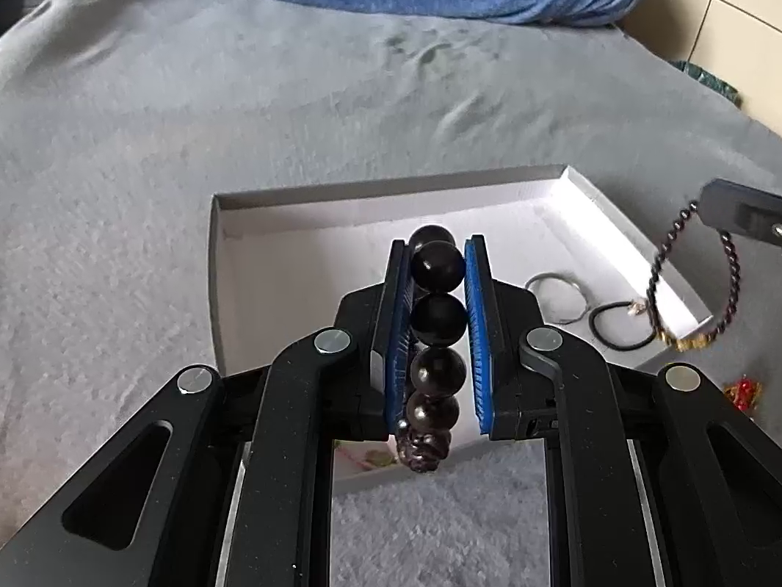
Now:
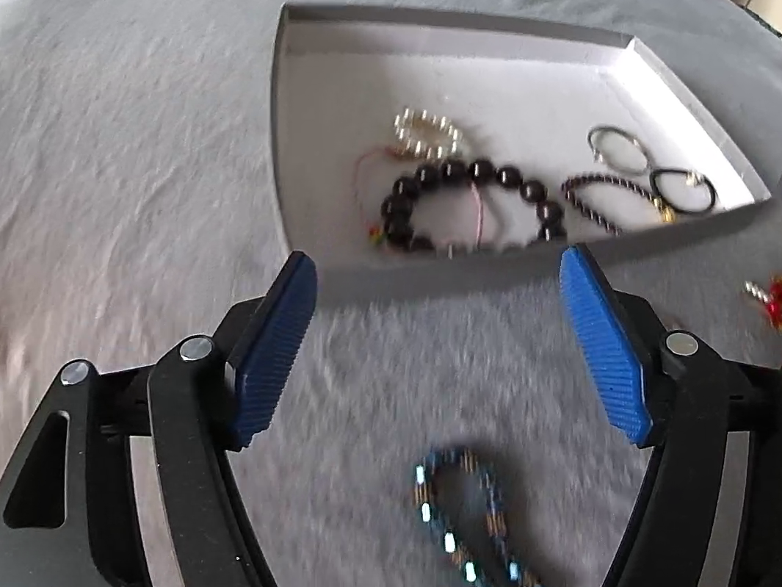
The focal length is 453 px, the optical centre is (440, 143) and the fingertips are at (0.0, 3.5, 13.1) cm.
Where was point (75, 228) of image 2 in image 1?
[62, 436]
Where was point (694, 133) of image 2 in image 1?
[634, 260]
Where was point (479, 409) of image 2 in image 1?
[435, 571]
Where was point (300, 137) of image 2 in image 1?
[246, 336]
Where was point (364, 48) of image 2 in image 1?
[298, 224]
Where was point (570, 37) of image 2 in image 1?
[501, 181]
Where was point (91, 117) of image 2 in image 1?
[53, 319]
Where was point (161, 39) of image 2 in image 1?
[105, 223]
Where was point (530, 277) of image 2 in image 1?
[471, 454]
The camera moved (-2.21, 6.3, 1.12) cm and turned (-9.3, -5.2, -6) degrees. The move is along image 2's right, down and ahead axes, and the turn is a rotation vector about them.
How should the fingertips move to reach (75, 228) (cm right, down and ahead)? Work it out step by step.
Match in image 1: (62, 436)
Lens distortion: too large to triangulate
Depth by eye ≈ 15.2 cm
Right of the camera ≈ -16.4 cm
Down from the camera ≈ 3.8 cm
Offset = (right, down, depth) − fingertips = (-16.4, 3.8, 15.2) − (0.0, 3.5, 13.1) = (-16.4, 0.3, 2.1) cm
Between the fingers? no
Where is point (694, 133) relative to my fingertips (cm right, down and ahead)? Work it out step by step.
Match in image 1: (634, 260)
Lens distortion: too large to triangulate
Depth by eye ≈ 30.9 cm
Right of the camera ≈ 19.5 cm
Down from the camera ≈ -0.8 cm
Offset = (right, down, depth) − fingertips = (19.5, -0.8, 30.9) − (0.0, 3.5, 13.1) = (19.5, -4.3, 17.8) cm
Between the fingers? no
